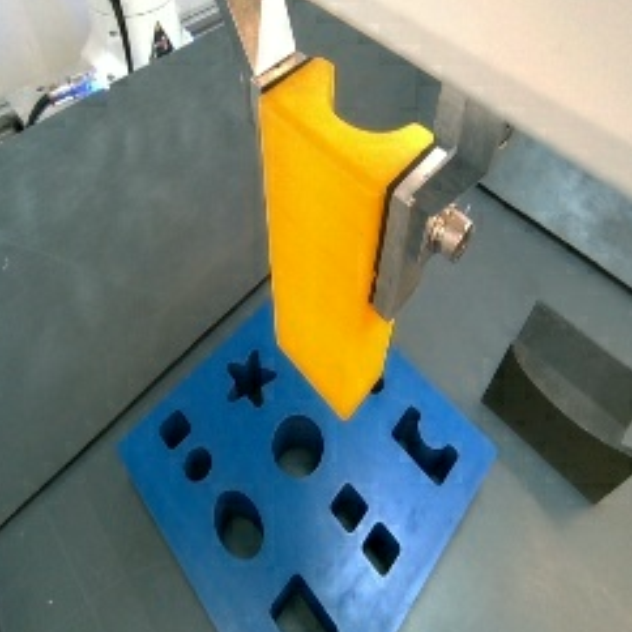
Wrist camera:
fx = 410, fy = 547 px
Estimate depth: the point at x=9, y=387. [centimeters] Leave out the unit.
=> 33.2
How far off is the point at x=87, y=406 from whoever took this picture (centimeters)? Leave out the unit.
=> 37.8
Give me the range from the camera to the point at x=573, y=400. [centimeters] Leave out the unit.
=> 42.5
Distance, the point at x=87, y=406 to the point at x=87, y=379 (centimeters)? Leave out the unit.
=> 1.9
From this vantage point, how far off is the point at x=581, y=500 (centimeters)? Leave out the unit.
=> 38.3
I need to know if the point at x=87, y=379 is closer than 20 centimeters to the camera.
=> no
